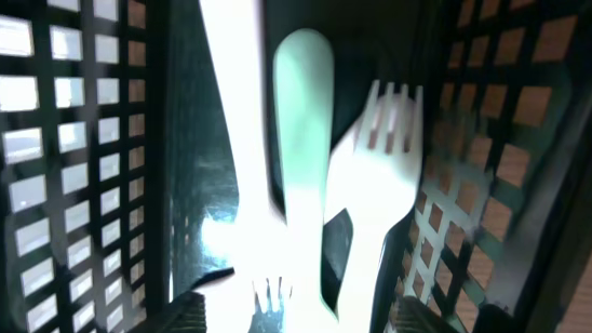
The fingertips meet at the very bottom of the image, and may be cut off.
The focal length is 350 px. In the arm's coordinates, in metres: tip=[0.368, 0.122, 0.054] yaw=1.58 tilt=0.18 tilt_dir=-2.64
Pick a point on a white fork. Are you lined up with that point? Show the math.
White fork: at (386, 171)
Going straight down, the gripper lands at: (309, 243)
Error right in the picture ≈ 0.028 m
Error up in the picture ≈ 0.033 m
Picture right, in the arm's axes = (cos(yaw), sin(yaw)) = (cos(1.58), sin(1.58)) = (-0.009, 1.000)
Picture up, in the arm's axes = (-sin(yaw), cos(yaw)) = (-1.000, -0.009)
Move = error right * picture right + error up * picture up = 0.028 * (-0.009, 1.000) + 0.033 * (-1.000, -0.009) = (-0.033, 0.028) m
Target = tip + move = (0.368, 0.122) + (-0.033, 0.028) = (0.335, 0.150) m
Length of the move = sqrt((-0.033)^2 + 0.028^2) = 0.043 m
Lined up (within 0.02 m)? 0.043 >= 0.02, so no
